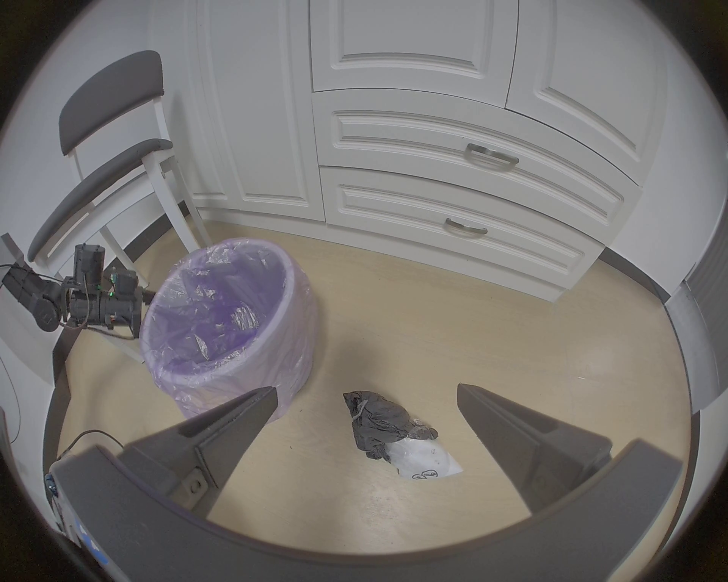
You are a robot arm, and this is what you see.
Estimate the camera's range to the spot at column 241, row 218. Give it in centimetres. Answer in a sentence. That's 71.6 centimeters.
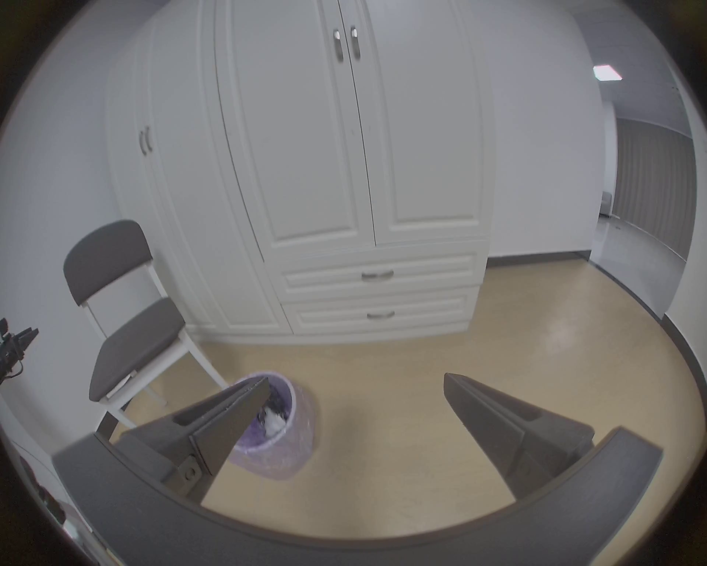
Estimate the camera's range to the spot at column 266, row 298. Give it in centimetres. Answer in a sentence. That's 73.7 centimeters.
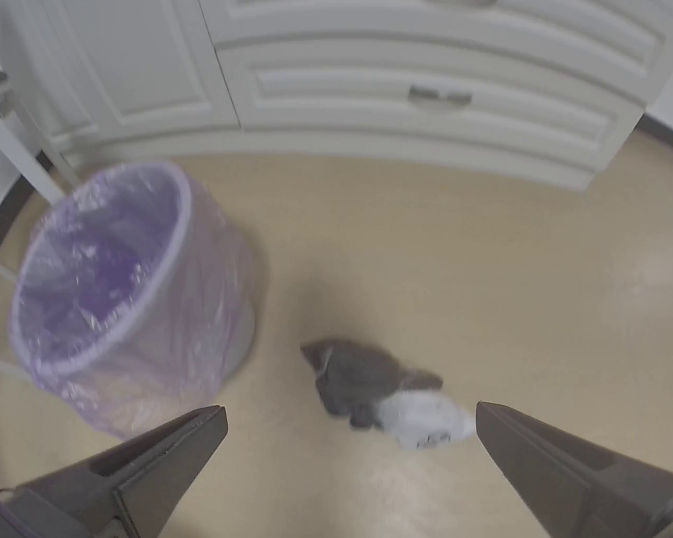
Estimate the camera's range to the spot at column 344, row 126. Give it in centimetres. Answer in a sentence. That's 50.4 centimeters.
